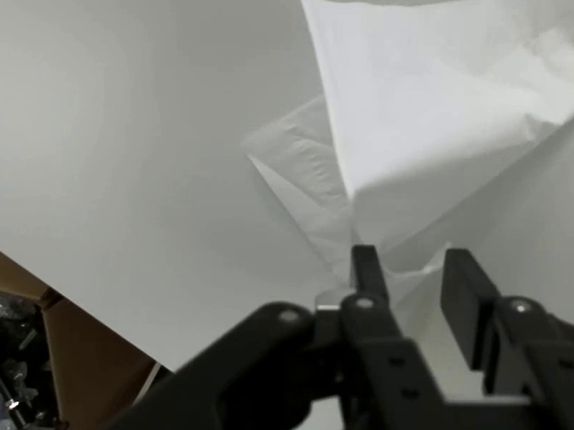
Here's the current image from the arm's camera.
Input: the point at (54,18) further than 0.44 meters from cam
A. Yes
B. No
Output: B. No
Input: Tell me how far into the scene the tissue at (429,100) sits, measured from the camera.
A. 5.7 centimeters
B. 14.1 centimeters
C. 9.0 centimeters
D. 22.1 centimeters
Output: D. 22.1 centimeters
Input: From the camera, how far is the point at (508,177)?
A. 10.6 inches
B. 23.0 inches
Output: A. 10.6 inches
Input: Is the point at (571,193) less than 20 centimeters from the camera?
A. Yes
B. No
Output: B. No
